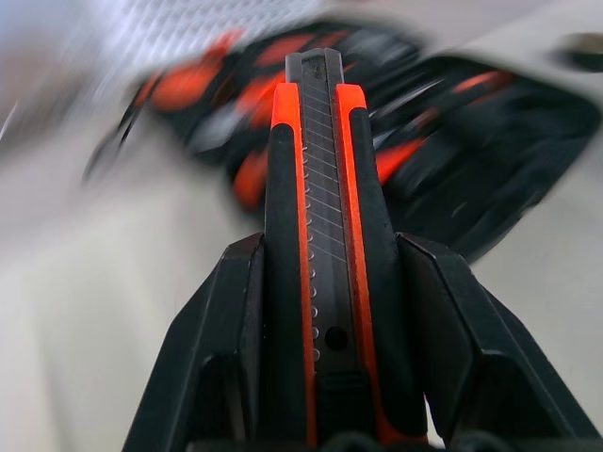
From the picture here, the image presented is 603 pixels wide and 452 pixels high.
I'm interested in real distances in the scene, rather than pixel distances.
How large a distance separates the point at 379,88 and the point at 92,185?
0.221 meters

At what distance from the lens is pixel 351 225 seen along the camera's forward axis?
0.302 feet

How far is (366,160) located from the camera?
10.5cm

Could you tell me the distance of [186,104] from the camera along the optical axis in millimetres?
275

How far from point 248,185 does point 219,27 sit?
0.812ft

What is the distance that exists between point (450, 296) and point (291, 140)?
64 millimetres

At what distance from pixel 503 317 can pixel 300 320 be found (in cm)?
3.8

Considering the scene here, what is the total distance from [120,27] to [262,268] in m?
0.369

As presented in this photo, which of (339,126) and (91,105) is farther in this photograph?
(91,105)

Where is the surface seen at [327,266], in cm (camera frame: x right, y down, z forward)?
(0.6, 1.0, 8.9)

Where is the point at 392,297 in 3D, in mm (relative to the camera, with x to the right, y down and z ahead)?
(20, 15, 81)

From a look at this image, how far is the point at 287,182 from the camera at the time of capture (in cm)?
9.9

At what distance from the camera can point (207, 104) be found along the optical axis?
0.275 m

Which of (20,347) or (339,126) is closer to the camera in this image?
(339,126)

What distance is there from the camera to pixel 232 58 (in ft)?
1.045

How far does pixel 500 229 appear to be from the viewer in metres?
0.189

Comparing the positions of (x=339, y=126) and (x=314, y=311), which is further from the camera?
(x=339, y=126)

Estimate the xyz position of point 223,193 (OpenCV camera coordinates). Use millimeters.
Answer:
(-52, -22, 247)

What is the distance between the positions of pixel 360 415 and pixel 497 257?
161 mm

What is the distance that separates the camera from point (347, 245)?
0.092m

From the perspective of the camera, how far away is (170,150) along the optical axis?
28.4 cm

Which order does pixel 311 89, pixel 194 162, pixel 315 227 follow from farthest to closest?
pixel 194 162
pixel 311 89
pixel 315 227

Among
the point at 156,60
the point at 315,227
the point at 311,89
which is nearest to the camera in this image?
the point at 315,227
